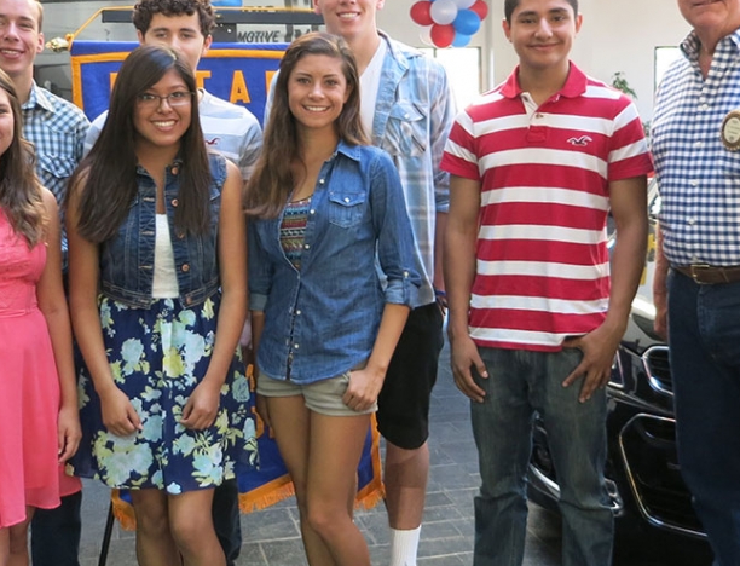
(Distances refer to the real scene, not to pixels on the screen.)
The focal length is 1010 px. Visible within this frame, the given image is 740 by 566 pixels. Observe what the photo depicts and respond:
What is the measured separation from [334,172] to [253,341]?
49cm

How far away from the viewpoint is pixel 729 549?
2.59m

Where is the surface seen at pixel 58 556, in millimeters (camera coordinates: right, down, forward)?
(-900, 792, 2815)

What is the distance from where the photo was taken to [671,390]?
288cm

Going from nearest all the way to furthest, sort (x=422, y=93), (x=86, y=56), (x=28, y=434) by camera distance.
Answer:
(x=28, y=434)
(x=422, y=93)
(x=86, y=56)

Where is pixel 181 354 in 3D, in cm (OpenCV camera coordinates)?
(-45, 17, 236)

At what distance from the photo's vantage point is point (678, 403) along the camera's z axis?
8.40ft

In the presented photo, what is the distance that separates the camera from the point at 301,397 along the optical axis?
245 centimetres

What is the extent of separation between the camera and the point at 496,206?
257cm

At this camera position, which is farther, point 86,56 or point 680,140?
point 86,56

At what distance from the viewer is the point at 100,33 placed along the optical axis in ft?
35.9

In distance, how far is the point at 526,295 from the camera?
254cm

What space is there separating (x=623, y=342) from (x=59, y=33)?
9.79 meters

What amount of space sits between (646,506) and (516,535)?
0.46m

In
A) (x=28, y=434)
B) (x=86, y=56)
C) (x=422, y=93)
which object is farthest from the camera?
(x=86, y=56)

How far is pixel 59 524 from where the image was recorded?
2.80 metres

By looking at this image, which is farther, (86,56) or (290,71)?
(86,56)

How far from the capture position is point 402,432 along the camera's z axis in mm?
2832

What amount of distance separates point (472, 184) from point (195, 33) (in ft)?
2.80

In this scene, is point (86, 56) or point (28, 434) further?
point (86, 56)

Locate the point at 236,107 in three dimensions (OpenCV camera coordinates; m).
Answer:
(-0.38, -0.50, 2.86)

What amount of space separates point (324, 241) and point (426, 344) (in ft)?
1.76

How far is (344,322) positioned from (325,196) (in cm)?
30
